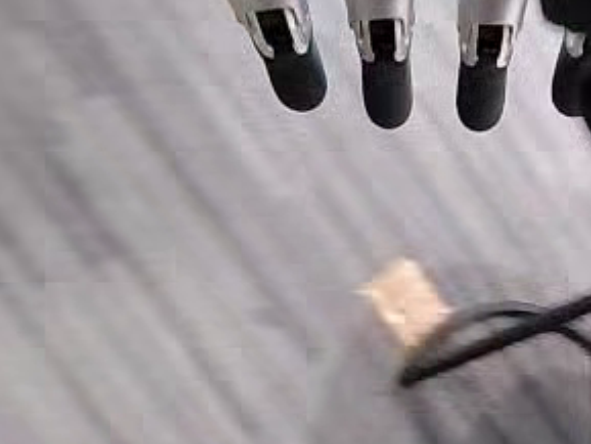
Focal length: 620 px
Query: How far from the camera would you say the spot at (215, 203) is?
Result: about 31.4 in
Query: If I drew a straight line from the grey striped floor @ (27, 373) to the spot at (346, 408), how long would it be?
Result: about 12.6 in
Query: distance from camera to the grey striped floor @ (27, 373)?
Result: about 25.3 in
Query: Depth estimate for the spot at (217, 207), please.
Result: about 31.4 in
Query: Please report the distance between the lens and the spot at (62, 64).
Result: about 32.3 in
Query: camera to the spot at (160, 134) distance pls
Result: about 32.1 in
